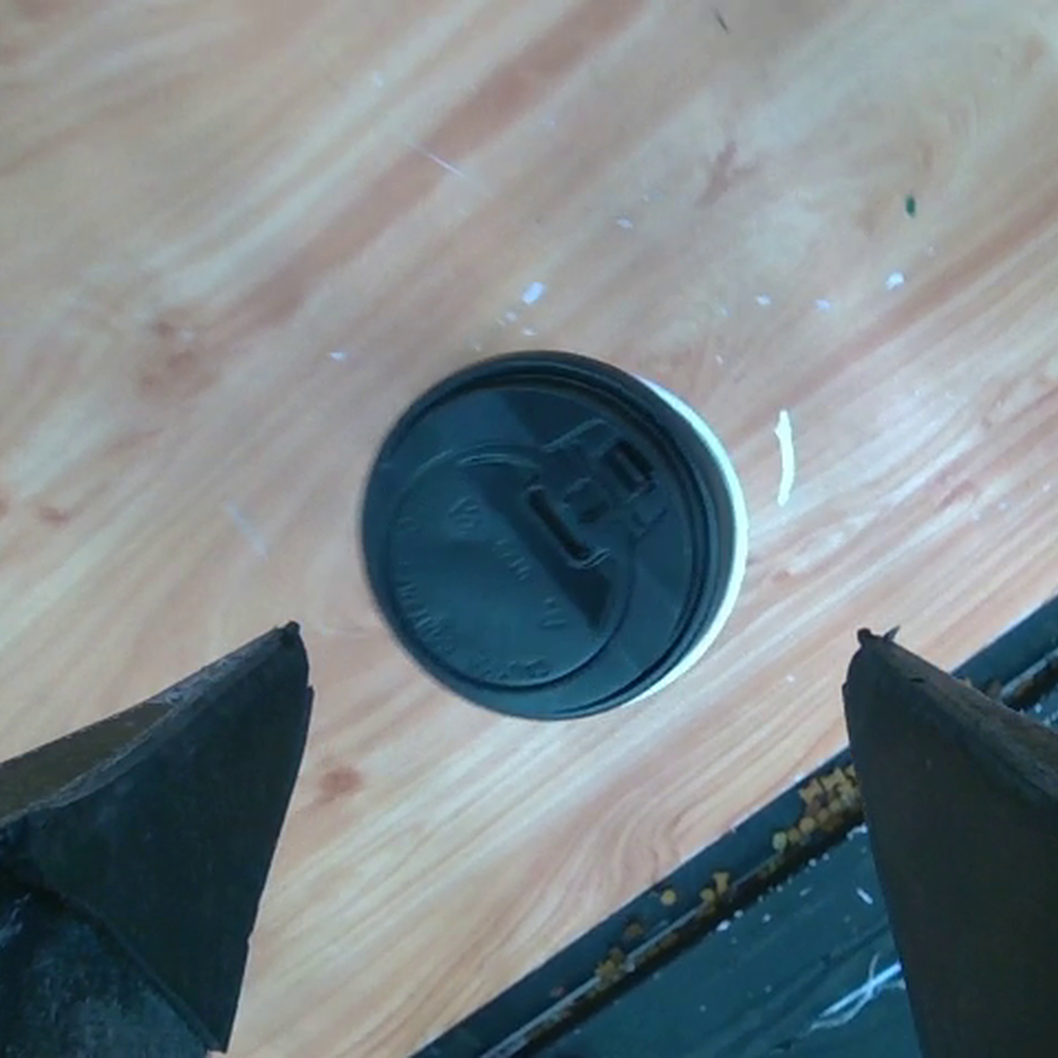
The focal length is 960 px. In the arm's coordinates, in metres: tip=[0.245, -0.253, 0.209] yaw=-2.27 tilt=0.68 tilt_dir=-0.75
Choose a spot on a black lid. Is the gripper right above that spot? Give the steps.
Black lid: pixel (549, 534)
Where the gripper would land: (564, 549)
Gap right in the image ≈ -0.003 m
Gap up in the image ≈ 0.004 m
Image right, in the arm's axes = (cos(yaw), sin(yaw)) = (cos(-2.27), sin(-2.27)) = (-0.644, -0.765)
Image up, in the arm's axes = (-sin(yaw), cos(yaw)) = (0.765, -0.644)
Move = gap right * image right + gap up * image up = -0.003 * (-0.644, -0.765) + 0.004 * (0.765, -0.644) = (0.005, 0.000) m
Goal = tip + move = (0.245, -0.253) + (0.005, 0.000) = (0.250, -0.253) m
Length of the move = sqrt(0.005^2 + 0.000^2) = 0.005 m
Lined up (within 0.02 m)? 0.005 < 0.02, so yes
